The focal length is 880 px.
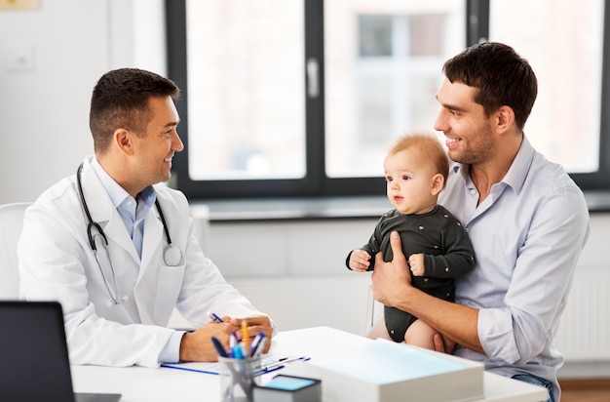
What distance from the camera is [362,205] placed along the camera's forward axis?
11.9 feet

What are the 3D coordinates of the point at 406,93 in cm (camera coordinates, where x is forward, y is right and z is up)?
(389, 45, 48)

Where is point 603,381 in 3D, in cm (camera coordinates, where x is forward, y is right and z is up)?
(359, 123, -74)

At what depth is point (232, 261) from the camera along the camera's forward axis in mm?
3453

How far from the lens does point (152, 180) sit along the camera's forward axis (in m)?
2.08

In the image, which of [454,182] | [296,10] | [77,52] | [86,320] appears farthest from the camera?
[296,10]

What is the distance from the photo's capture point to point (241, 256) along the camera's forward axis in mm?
3459

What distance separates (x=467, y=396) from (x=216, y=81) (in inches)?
104

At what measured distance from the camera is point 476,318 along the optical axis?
74.2 inches

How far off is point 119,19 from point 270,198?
107 centimetres

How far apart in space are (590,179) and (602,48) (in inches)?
22.8

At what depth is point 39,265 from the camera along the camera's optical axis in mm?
1817

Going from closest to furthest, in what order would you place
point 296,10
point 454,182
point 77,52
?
1. point 454,182
2. point 77,52
3. point 296,10

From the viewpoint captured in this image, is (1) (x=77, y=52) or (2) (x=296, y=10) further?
(2) (x=296, y=10)

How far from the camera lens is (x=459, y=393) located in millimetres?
1410

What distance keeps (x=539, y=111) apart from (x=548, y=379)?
2120 mm

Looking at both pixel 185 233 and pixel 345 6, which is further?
pixel 345 6

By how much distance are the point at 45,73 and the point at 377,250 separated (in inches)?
66.8

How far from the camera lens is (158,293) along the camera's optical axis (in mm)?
2070

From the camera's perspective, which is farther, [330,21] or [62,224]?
[330,21]

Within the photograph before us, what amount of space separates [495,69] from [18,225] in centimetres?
115

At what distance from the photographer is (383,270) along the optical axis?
2.02 meters

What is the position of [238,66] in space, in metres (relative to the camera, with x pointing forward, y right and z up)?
(3.84, -0.29, 0.59)
